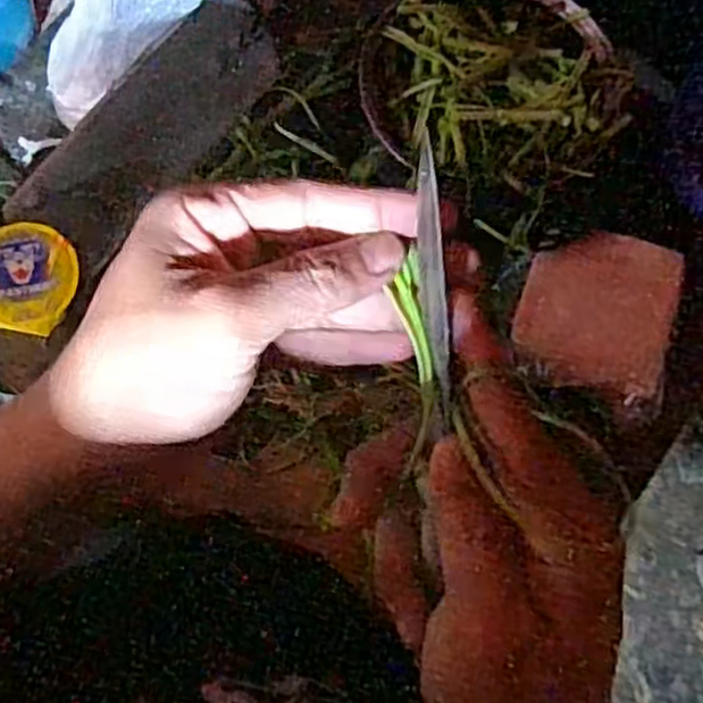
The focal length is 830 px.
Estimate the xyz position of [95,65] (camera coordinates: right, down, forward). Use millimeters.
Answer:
(-176, -198, 534)

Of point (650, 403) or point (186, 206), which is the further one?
point (650, 403)

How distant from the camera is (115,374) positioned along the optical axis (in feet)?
0.798

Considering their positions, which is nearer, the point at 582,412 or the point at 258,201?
the point at 258,201

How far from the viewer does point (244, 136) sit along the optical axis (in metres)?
0.636

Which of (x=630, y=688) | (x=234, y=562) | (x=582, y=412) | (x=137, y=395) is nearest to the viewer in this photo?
(x=137, y=395)

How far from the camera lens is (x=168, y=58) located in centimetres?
57.0

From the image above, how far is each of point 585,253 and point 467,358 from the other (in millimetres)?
425

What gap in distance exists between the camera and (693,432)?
4.903 ft

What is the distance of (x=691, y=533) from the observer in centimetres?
148.9

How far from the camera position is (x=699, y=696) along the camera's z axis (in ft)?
4.796

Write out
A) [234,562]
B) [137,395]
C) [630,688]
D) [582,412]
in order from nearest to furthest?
[137,395]
[234,562]
[582,412]
[630,688]

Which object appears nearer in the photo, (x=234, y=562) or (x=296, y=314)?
(x=296, y=314)

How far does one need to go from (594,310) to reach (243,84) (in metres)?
0.307

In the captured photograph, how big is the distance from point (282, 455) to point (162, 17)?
32.0 centimetres

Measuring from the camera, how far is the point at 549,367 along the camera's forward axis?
2.022 feet

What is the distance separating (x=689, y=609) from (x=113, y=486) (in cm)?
135.9

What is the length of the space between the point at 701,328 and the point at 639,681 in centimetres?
56.2

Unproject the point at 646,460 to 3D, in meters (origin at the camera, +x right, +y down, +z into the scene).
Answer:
(0.201, 0.072, 0.645)

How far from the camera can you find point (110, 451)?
1.006ft

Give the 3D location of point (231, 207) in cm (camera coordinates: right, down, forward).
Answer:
(-4.0, -4.7, 26.5)

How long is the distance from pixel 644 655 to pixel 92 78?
50.99 inches

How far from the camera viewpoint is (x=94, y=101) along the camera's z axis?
21.66 inches
